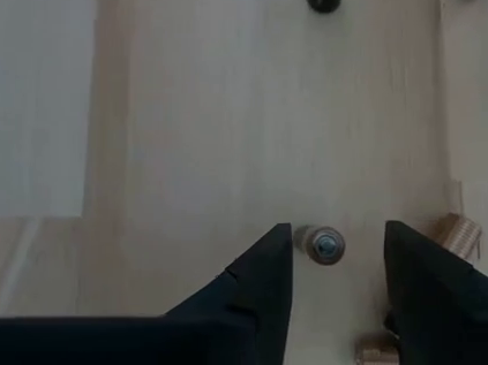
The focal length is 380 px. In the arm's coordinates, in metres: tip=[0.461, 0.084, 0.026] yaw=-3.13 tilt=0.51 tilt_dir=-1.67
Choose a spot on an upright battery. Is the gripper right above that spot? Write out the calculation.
Upright battery: pixel (325, 244)
Spot straight below the gripper: (331, 237)
Error right in the picture ≈ -0.003 m
Error up in the picture ≈ -0.001 m
Picture right, in the arm's axes = (cos(yaw), sin(yaw)) = (cos(-3.13), sin(-3.13)) = (-1.000, -0.012)
Picture up, in the arm's axes = (-sin(yaw), cos(yaw)) = (0.012, -1.000)
Move = error right × picture right + error up × picture up = -0.003 × (-1.000, -0.012) + (-0.001) × (0.012, -1.000) = (0.003, 0.001) m
Goal = tip + move = (0.461, 0.084) + (0.003, 0.001) = (0.464, 0.085) m
Distance to move = √(0.003² + 0.001²) = 0.003 m
Lined up (within 0.02 m)? 0.003 < 0.02, so yes
